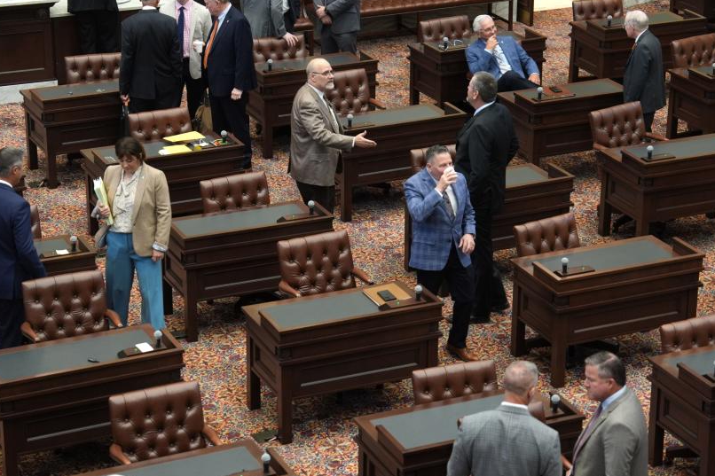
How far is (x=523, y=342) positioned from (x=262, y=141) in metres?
4.38

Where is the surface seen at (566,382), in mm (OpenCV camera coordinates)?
(1408, 974, 9612)

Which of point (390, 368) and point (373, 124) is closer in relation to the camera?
point (390, 368)

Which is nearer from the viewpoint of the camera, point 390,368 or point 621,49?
point 390,368

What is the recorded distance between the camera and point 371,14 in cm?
1631

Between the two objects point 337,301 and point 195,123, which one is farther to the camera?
point 195,123

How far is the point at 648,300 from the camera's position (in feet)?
31.7

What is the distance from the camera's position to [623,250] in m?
9.88

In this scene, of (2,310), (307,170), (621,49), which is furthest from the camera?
(621,49)

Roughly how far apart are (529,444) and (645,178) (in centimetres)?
521

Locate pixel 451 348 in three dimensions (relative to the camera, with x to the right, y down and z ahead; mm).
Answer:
(652, 765, 9853)

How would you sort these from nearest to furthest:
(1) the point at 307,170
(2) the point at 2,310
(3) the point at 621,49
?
1. (2) the point at 2,310
2. (1) the point at 307,170
3. (3) the point at 621,49

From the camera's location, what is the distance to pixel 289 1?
1458cm

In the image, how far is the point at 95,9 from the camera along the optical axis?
1452 cm

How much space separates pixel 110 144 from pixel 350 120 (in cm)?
226

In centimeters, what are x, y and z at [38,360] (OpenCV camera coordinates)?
(-186, 71, 837)

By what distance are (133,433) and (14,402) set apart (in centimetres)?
81

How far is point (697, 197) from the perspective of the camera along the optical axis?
453 inches

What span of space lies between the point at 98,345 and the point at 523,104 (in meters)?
5.35

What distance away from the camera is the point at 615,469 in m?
6.49

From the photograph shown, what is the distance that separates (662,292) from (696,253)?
0.36 meters

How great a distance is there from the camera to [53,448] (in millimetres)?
8322

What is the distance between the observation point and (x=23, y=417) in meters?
8.18
